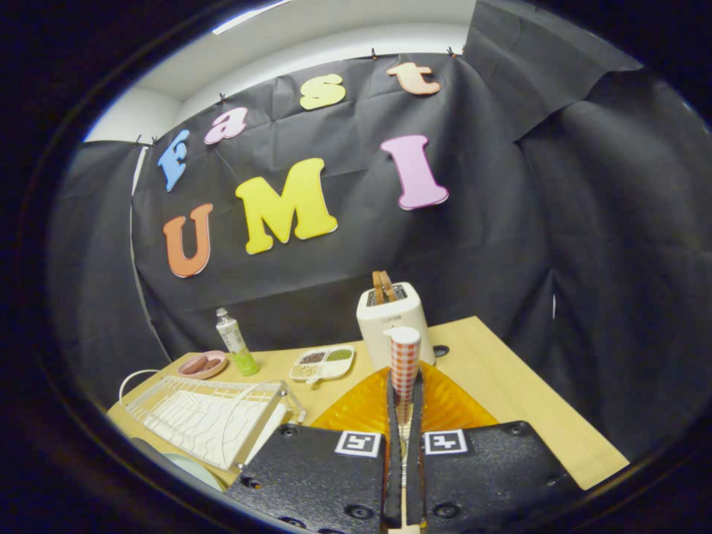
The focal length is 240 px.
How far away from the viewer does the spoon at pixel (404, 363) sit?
10 centimeters
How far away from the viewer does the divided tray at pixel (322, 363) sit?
54 centimeters
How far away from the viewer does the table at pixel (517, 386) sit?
27 centimeters
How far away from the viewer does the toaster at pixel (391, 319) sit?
39 centimeters
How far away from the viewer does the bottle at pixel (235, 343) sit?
55 centimeters
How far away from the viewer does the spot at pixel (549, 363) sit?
66 centimeters
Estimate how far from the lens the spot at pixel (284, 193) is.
77 centimeters
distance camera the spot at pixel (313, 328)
78 centimeters
